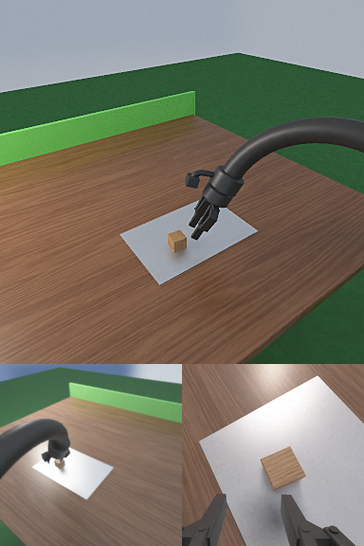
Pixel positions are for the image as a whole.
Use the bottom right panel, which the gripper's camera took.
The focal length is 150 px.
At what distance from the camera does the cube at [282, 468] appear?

Estimated at 16.1 centimeters.

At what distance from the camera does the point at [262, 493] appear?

Estimated at 18.8 centimeters.

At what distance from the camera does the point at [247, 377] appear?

Estimated at 24.8 centimeters.

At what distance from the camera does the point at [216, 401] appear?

Estimated at 23.4 centimeters.

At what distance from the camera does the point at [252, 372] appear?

Estimated at 25.1 centimeters.

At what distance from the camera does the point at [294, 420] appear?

Estimated at 22.0 centimeters.

